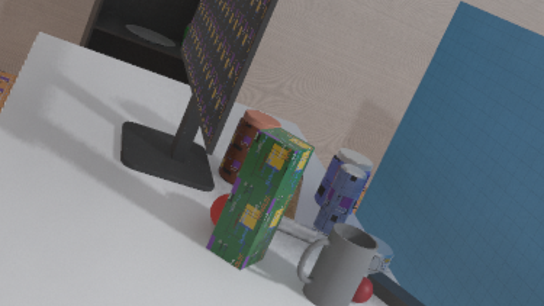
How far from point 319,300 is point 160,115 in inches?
26.94

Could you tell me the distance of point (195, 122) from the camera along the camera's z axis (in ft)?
4.212

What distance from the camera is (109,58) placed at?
1799mm

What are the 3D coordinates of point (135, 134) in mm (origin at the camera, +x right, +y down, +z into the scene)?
(-255, -35, 1347)

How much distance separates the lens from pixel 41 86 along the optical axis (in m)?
1.410

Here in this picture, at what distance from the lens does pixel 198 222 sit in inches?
44.17

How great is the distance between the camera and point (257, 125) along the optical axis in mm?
1296

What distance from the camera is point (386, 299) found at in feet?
3.674

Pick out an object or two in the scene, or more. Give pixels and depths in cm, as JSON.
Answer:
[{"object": "monitor", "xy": [227, 32], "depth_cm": 114.9}, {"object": "box", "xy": [260, 196], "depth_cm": 100.2}, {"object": "mug", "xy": [337, 267], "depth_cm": 99.9}, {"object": "can", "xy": [340, 197], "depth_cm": 126.2}]

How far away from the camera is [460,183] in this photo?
166.7cm

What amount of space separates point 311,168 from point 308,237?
446 mm

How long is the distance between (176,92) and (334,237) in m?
0.877

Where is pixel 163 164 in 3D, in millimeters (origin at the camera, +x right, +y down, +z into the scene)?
(-192, 21, 1261)

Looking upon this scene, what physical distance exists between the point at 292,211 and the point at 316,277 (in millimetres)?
257

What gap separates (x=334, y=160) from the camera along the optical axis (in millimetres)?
1405
